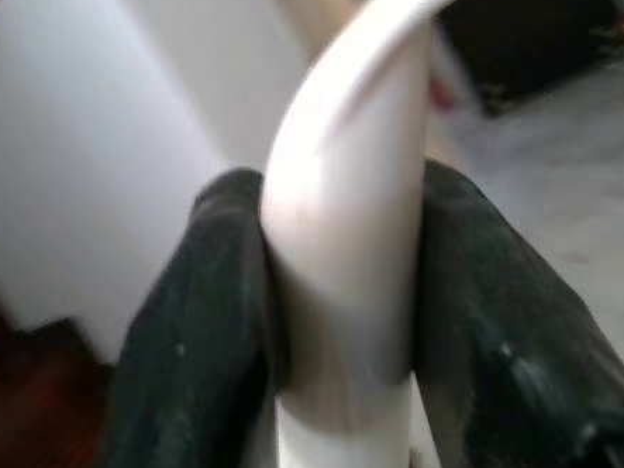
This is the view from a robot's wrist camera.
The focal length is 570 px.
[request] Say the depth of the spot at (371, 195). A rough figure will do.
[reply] 0.06 metres
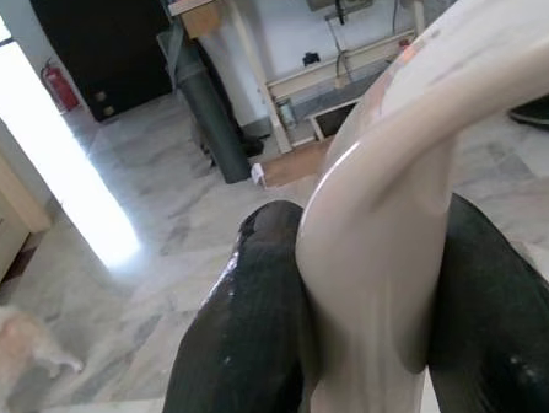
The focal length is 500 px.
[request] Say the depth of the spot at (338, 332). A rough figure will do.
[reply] 0.07 metres
